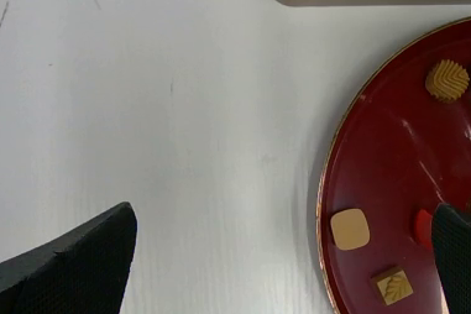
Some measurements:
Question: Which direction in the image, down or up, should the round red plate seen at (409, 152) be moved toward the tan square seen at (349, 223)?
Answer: down

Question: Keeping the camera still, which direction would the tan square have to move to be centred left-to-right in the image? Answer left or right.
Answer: left

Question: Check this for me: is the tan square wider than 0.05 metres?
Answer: no

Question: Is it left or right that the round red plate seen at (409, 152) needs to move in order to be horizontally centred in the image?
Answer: left

